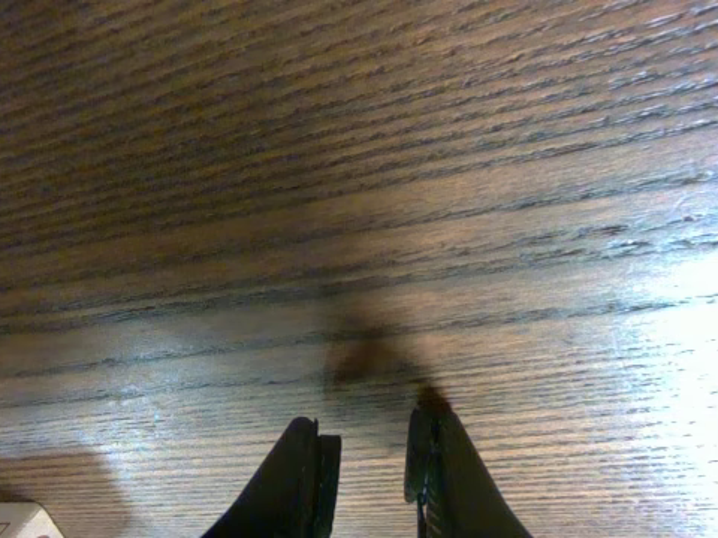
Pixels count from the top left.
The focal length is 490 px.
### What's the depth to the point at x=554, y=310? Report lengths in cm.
~8.5cm

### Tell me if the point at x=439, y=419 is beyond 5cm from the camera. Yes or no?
Yes

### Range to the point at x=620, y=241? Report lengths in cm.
~7.9cm

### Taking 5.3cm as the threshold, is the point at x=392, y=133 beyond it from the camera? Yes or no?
Yes

